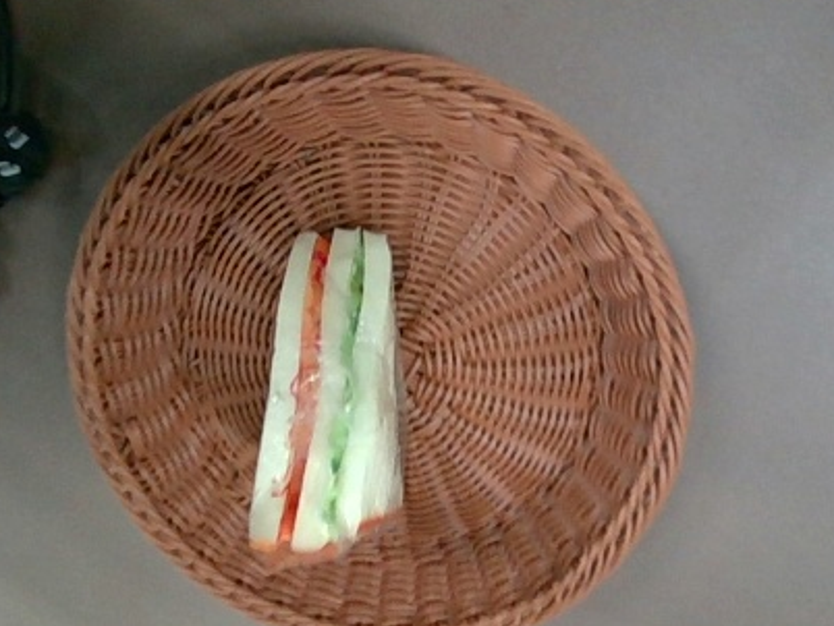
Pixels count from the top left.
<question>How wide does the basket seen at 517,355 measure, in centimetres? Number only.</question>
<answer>29.1</answer>
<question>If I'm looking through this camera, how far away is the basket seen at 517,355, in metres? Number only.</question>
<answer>0.401</answer>
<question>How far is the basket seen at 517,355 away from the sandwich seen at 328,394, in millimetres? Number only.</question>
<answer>105</answer>
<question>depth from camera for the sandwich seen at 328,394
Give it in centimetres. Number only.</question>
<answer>33.9</answer>
